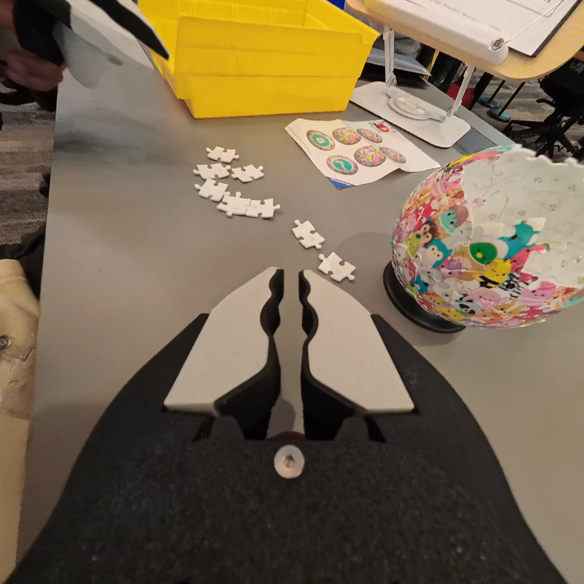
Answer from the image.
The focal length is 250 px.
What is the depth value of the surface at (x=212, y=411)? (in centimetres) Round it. 6 centimetres
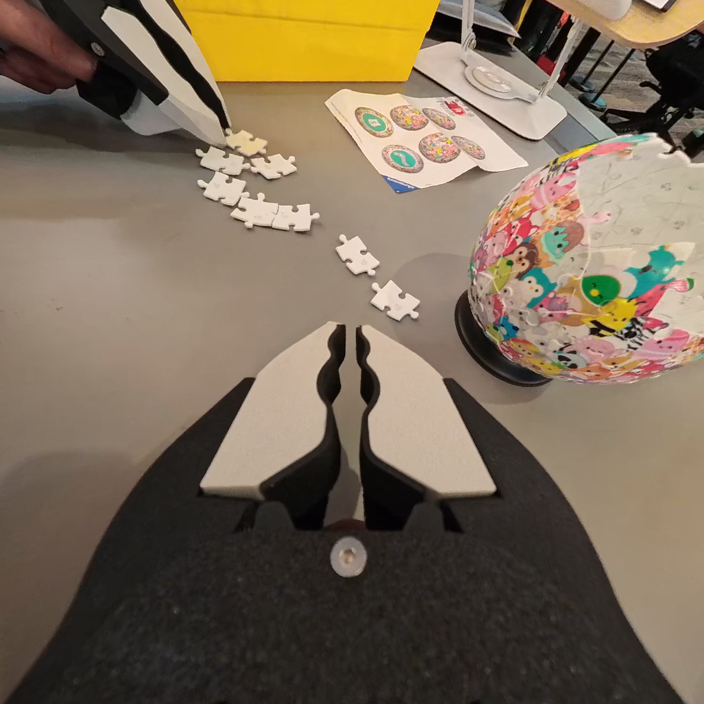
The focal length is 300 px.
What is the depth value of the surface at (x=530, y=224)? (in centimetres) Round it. 14 centimetres
